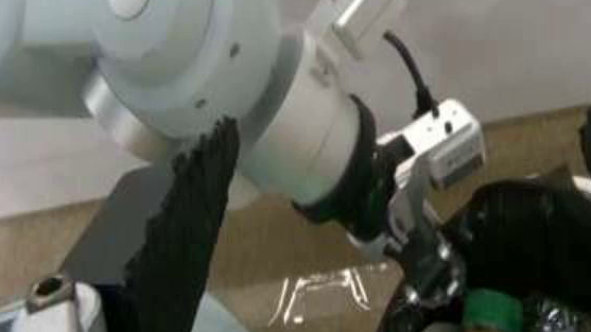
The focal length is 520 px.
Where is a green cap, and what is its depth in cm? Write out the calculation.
Position in the image: (496, 311)
Edge pixels: (465, 304), (522, 320)
Apparent size = √((522 − 465)² + (320 − 304)²) = 59 px
True size ≈ 4.5 cm
Depth = focal length × true size ÷ apparent size = 520 × 4.5 ÷ 59 = 39.7 cm
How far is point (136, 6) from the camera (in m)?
0.270
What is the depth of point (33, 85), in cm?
31.6
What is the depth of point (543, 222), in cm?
39.3
